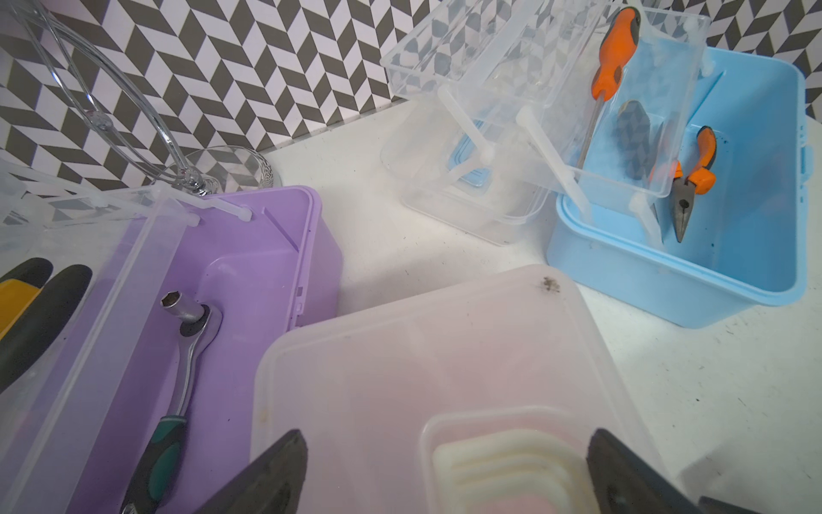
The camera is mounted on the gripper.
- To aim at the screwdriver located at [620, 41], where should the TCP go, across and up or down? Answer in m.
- 0.174 m to the right and 0.143 m up
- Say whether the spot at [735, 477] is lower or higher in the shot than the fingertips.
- Lower
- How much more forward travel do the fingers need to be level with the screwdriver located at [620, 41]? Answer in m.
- Approximately 0.256 m
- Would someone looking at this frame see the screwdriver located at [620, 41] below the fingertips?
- No
